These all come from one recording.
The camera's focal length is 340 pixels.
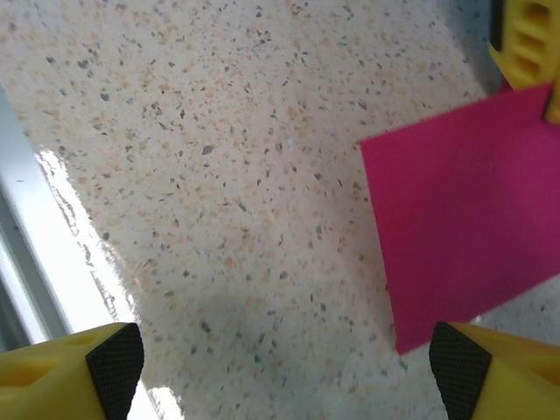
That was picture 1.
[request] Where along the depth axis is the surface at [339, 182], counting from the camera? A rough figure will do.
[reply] 15 cm
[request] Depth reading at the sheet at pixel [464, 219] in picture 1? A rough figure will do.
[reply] 14 cm
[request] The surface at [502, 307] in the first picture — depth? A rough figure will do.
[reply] 15 cm
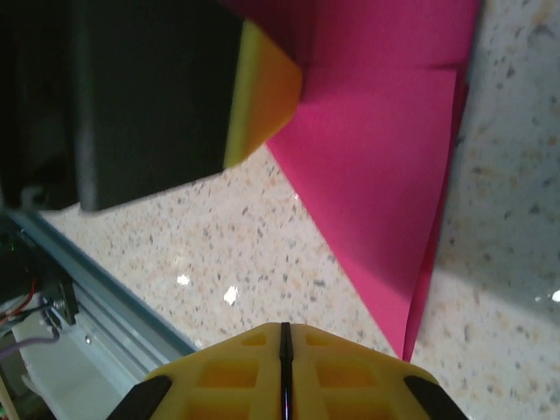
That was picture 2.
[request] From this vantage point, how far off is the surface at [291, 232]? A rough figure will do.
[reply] 14 cm
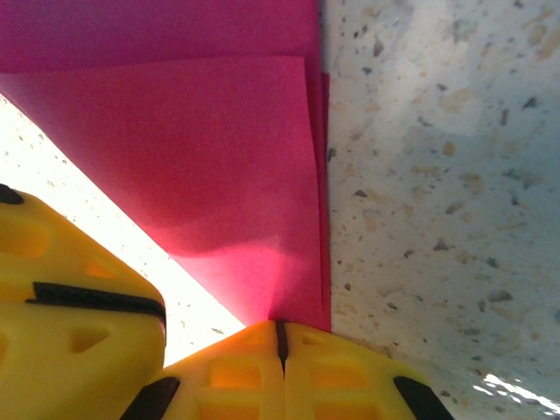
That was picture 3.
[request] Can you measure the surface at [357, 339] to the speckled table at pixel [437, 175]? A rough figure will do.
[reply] 4 cm
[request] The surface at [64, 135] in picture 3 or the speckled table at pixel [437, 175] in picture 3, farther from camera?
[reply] the surface at [64, 135] in picture 3
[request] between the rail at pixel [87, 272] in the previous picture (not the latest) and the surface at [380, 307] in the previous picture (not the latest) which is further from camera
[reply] the rail at pixel [87, 272] in the previous picture (not the latest)
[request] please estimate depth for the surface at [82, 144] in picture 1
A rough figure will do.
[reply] 14 cm
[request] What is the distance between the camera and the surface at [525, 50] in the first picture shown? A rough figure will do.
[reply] 12 cm
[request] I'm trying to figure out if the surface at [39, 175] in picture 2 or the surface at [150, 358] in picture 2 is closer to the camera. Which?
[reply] the surface at [39, 175] in picture 2
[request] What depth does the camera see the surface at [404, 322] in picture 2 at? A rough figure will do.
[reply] 12 cm
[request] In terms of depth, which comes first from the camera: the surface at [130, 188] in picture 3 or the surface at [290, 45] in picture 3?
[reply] the surface at [290, 45] in picture 3
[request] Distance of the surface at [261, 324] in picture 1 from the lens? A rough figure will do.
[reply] 14 cm
